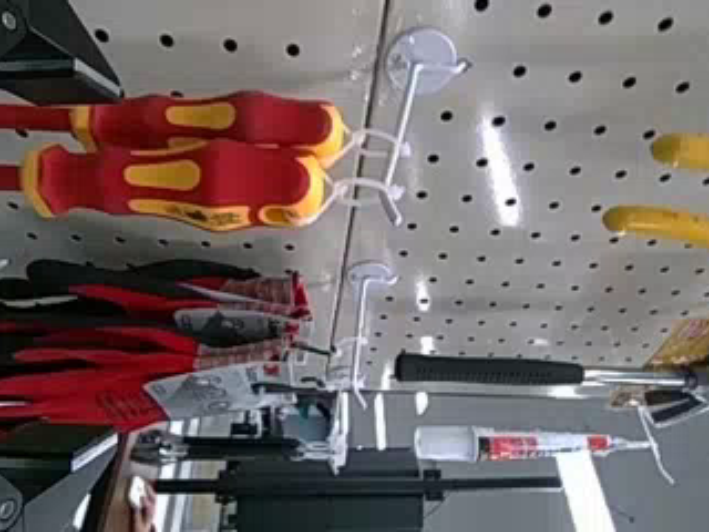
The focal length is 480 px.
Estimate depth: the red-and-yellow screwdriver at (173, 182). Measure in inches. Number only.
6
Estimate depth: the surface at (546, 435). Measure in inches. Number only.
19
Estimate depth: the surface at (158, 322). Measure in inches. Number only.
11
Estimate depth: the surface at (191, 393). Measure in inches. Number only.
12
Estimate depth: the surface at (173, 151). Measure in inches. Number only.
6
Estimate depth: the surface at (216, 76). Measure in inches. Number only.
9
